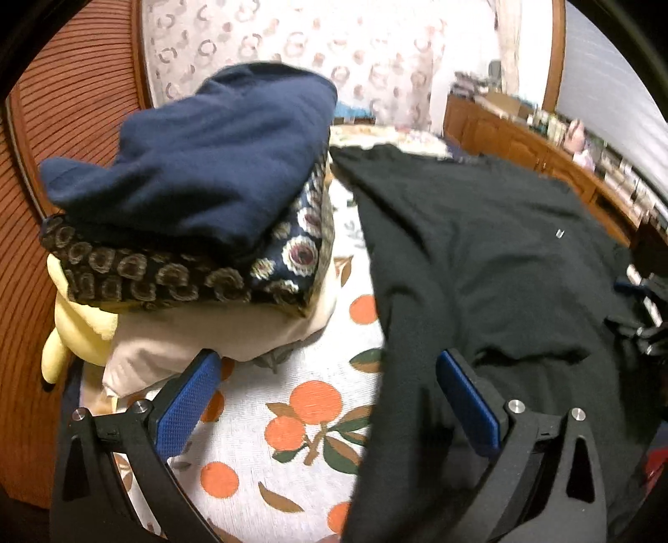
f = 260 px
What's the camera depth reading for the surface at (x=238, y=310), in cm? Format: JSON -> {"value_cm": 12.2}
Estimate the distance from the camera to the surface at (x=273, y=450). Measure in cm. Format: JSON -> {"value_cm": 10.6}
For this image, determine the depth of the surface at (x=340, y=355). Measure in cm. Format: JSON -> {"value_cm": 14.0}
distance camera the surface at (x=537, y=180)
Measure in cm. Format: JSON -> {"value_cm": 30.8}
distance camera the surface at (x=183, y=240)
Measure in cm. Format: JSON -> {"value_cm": 8.8}
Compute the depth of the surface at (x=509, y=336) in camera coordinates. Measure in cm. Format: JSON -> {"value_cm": 13.6}
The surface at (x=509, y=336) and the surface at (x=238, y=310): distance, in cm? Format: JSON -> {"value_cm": 16.3}
